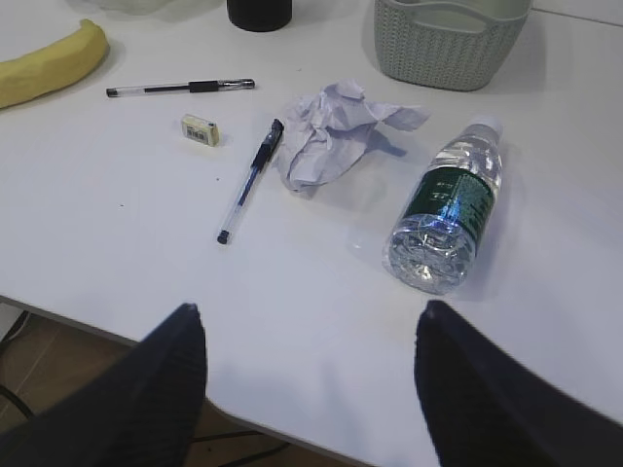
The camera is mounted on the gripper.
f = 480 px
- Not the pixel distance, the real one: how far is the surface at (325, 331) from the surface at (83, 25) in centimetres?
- 42.6 cm
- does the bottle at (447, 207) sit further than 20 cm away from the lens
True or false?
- True
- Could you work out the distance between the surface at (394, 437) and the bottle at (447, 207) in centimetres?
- 15.7 cm
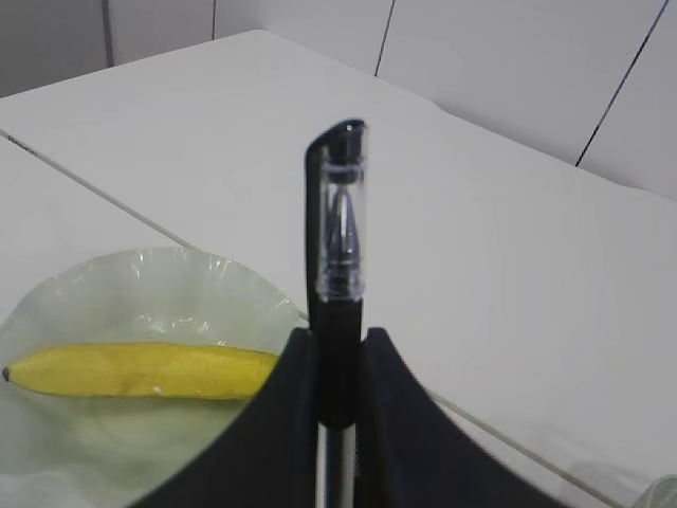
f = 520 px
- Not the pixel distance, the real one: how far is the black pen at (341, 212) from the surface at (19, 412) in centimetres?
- 33.2 cm
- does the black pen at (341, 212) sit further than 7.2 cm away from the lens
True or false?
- True
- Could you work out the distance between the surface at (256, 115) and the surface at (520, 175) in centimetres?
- 41.8 cm
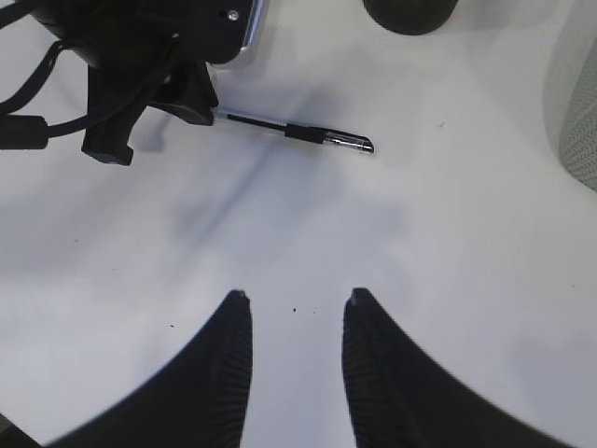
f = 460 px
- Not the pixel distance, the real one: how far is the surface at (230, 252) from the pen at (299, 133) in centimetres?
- 10.3 cm
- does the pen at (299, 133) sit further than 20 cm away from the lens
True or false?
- True
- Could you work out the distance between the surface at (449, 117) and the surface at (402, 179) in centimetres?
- 6.6 cm
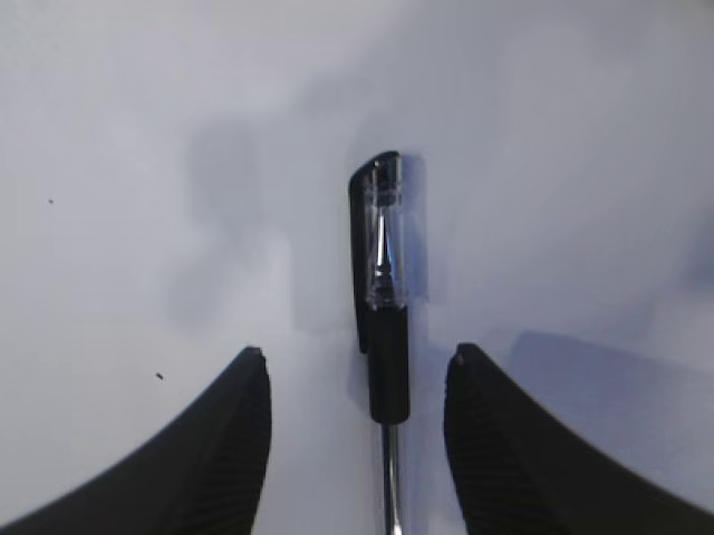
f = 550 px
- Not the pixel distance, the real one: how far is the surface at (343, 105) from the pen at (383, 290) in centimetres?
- 4.5 cm
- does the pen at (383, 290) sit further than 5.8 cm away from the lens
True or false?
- True
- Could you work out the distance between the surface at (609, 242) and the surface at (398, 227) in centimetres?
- 4.8 cm
